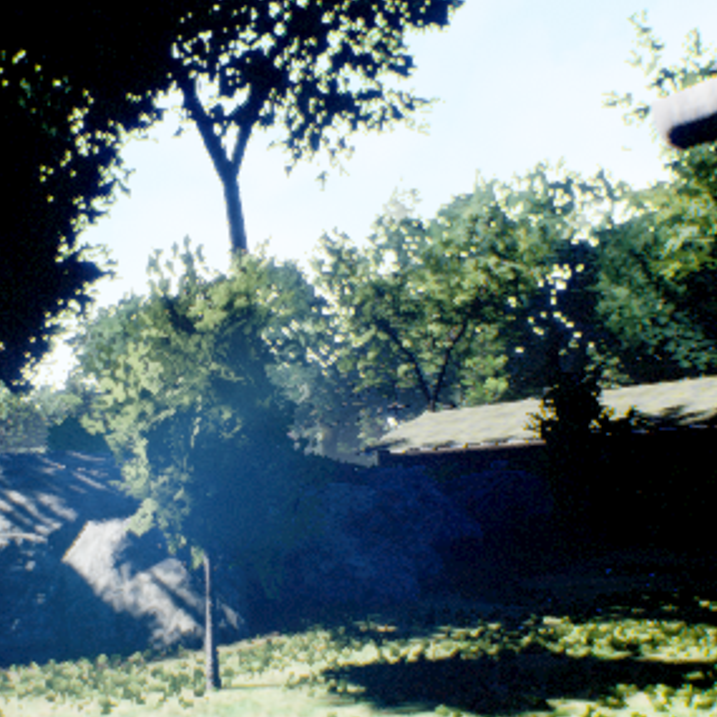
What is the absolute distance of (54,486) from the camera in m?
12.5

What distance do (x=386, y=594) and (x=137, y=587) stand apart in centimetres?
507

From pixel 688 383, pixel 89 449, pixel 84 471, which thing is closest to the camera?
pixel 84 471

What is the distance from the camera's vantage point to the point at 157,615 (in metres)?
11.0

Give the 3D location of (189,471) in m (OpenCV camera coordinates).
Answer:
(-1.77, 1.18, 8.03)

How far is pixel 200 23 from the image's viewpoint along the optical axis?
1061 inches

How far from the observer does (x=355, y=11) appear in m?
23.3

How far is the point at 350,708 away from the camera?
7.92m

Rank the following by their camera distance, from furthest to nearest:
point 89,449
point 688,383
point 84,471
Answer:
point 688,383
point 89,449
point 84,471

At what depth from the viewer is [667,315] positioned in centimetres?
8364

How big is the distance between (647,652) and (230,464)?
5.70m

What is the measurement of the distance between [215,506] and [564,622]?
5.96 m

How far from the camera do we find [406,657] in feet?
33.1

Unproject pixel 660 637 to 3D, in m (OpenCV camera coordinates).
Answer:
(3.68, 3.59, 10.83)

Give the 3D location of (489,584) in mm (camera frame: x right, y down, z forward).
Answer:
(2412, 4502, 16227)

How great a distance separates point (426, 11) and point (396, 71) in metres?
1.78

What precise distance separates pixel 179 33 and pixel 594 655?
24.9 m

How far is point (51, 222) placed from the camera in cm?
3449

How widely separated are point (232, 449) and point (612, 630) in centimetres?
619

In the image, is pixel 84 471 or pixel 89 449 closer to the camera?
pixel 84 471

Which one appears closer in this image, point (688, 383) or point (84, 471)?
point (84, 471)

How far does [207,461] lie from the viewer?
322 inches
